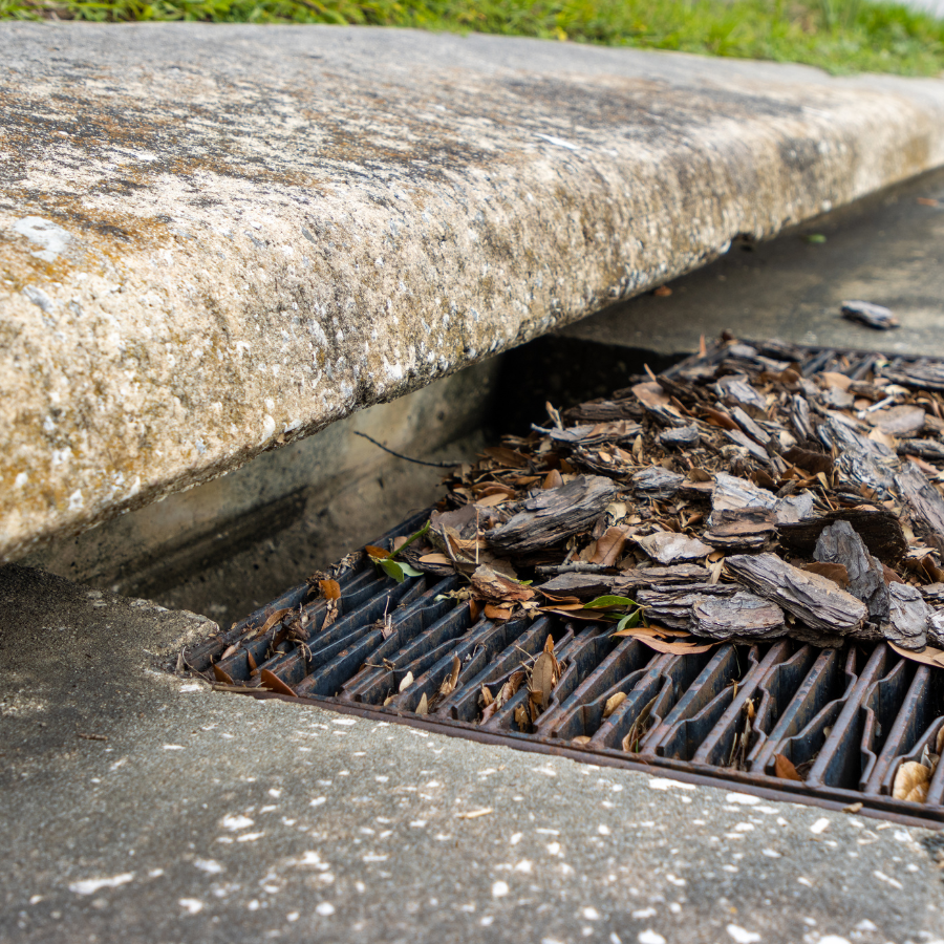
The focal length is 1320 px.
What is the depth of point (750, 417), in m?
0.982
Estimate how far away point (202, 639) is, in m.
0.742
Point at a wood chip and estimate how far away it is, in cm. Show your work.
Location: (799, 592)
Edge pixels: (728, 558), (863, 622)
Apparent size = √((863 − 728)² + (622 − 558)²) = 149 px
True size ≈ 8.7 cm
Depth = focal length × true size / apparent size = 1320 × 8.7 / 149 = 77.1 cm
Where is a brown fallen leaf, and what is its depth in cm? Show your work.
Location: (665, 643)
Edge pixels: (614, 633), (713, 647)
Apparent size = √((713 − 614)² + (647 − 633)²) = 100 px
True size ≈ 5.8 cm
Depth = focal length × true size / apparent size = 1320 × 5.8 / 100 = 76.6 cm
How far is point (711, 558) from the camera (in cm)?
81.9
